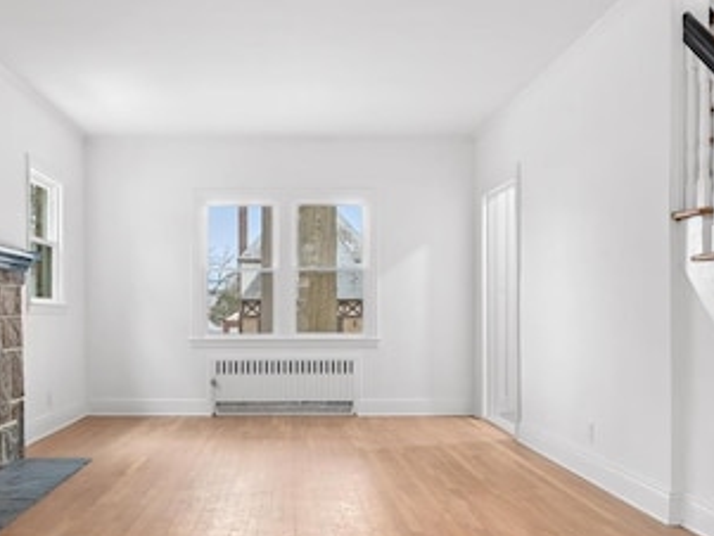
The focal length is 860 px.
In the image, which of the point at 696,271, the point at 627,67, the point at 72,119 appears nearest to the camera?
the point at 696,271

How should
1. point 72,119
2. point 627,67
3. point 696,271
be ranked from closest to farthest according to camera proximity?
1. point 696,271
2. point 627,67
3. point 72,119

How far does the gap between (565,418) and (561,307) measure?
2.48 feet

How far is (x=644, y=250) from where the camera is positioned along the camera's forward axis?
15.0 ft

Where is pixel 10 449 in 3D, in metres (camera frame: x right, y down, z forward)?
(-2.27, 1.19, 5.35)

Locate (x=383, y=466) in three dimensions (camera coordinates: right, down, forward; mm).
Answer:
(170, 1321, 5629)

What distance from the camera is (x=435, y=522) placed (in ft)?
13.4

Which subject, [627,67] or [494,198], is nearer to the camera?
[627,67]

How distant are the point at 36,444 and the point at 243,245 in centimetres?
304

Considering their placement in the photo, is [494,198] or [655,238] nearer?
[655,238]

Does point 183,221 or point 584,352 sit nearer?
point 584,352

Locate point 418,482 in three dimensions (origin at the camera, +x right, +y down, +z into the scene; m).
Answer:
(0.37, 1.29, 5.07)

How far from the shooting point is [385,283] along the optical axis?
859 cm

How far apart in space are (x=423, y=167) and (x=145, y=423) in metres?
3.68

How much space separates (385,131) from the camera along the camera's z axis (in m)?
8.36

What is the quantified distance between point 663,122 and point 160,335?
5.42 m

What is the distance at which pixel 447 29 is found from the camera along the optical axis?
17.8 ft

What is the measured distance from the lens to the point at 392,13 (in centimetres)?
510

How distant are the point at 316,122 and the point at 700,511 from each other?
5.03 meters

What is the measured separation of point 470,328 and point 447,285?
0.49 m

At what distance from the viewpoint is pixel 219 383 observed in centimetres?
829

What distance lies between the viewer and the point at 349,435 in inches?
279

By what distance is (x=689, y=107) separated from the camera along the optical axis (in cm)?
423
